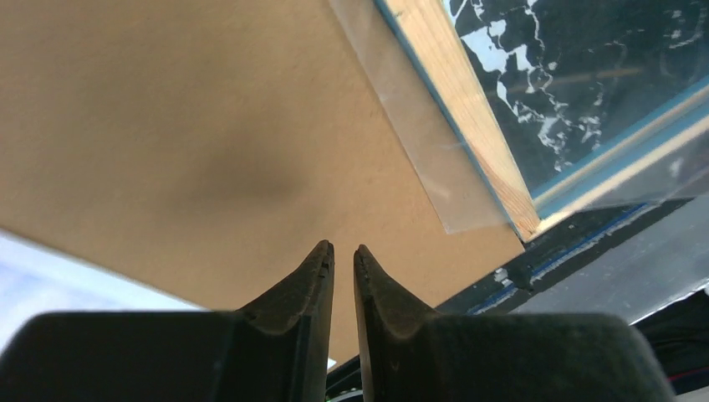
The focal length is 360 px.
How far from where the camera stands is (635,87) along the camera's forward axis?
20.2 cm

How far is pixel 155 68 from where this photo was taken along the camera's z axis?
4.53 inches

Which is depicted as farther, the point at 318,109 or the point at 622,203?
the point at 622,203

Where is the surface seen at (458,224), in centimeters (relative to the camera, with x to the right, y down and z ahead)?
(7.1, 1.3, 23.1)

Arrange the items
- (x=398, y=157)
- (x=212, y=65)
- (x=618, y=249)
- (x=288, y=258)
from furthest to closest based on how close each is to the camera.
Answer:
(x=618, y=249) > (x=288, y=258) > (x=398, y=157) > (x=212, y=65)

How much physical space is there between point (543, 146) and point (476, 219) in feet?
0.192

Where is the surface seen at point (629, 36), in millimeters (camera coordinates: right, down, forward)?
(138, -82, 174)

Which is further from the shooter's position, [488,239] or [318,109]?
[488,239]

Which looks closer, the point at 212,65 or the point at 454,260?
the point at 212,65

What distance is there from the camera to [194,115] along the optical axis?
0.426ft

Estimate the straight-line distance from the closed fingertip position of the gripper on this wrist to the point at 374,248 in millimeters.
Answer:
75

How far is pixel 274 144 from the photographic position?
0.489ft

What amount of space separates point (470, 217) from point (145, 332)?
218mm

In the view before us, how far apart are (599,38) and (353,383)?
14.14 inches

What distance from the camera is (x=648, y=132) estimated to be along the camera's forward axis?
0.222 metres

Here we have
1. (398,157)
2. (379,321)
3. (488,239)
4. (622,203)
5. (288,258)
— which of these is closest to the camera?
(379,321)

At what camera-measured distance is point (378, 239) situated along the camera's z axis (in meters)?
0.216

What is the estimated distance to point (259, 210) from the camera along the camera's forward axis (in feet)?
0.561

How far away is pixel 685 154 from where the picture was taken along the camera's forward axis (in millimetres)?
275

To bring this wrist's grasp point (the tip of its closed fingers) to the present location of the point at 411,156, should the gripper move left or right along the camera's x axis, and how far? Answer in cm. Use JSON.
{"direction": "right", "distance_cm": 3.4}

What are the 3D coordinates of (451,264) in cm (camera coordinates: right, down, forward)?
(7.6, 4.4, 26.5)

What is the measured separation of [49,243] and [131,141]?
0.063 meters

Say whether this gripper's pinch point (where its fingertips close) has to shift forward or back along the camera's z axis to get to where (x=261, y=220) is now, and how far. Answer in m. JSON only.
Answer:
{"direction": "forward", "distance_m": 0.026}

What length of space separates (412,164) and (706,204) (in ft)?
1.227

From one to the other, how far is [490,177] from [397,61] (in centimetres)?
9.0

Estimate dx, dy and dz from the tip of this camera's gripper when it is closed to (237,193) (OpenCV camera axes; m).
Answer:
(-0.047, -0.022, 0.011)

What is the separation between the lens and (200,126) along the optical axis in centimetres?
13.3
